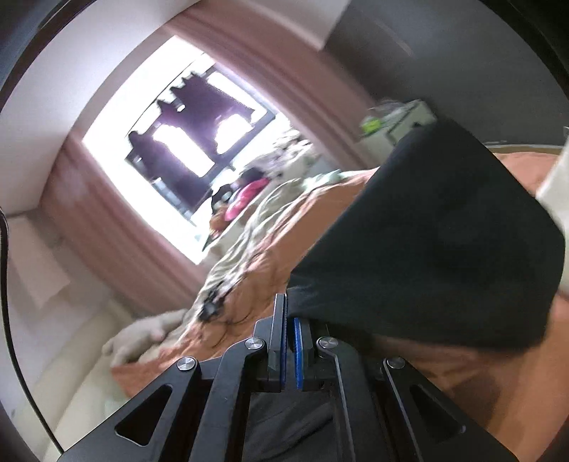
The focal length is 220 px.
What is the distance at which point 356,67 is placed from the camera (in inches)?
43.49

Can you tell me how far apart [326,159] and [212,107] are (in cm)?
103.9

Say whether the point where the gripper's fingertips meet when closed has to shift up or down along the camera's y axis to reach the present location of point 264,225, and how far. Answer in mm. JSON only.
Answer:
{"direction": "up", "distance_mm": 114}

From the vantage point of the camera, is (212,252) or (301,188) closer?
(301,188)

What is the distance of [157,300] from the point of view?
142.5 centimetres

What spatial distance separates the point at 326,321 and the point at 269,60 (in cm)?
161.3

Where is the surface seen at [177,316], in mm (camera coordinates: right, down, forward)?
(-670, 442, 1183)

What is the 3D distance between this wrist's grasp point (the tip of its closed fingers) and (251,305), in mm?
530

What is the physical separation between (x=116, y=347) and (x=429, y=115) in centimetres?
225.9

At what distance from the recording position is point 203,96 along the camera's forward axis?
142.3 cm

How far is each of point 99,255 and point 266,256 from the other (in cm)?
152.7

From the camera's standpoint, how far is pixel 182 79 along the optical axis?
1.358 m

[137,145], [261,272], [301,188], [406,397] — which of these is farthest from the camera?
[137,145]

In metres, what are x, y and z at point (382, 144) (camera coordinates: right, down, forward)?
(0.541, -0.572, 1.077)

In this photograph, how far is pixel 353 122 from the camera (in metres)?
1.264

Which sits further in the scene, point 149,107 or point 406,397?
point 149,107

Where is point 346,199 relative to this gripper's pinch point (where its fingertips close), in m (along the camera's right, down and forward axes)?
(0.177, -0.172, 0.508)

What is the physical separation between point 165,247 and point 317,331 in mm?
1504

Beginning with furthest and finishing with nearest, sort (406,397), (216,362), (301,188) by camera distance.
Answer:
(301,188)
(216,362)
(406,397)

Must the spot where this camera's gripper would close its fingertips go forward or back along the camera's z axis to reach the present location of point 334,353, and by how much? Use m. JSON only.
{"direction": "back", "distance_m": 0.059}

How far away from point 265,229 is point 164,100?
169.2 centimetres

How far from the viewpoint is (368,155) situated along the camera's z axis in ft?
4.273

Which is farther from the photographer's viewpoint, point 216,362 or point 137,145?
point 137,145

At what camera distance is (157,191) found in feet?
7.047

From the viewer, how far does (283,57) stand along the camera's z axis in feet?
3.598

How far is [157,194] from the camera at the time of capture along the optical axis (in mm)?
2133

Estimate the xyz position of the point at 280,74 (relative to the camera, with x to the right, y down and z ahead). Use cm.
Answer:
(-4.2, -111.9, 112.4)
